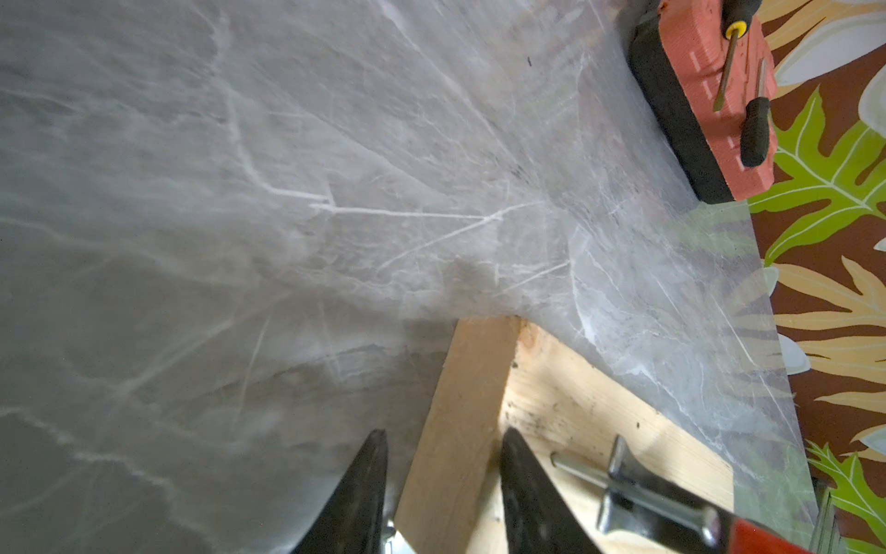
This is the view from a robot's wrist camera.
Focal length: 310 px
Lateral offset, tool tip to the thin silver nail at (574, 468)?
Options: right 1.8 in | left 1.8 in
right 1.8 in
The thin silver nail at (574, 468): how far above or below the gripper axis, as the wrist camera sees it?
down 0.6 in
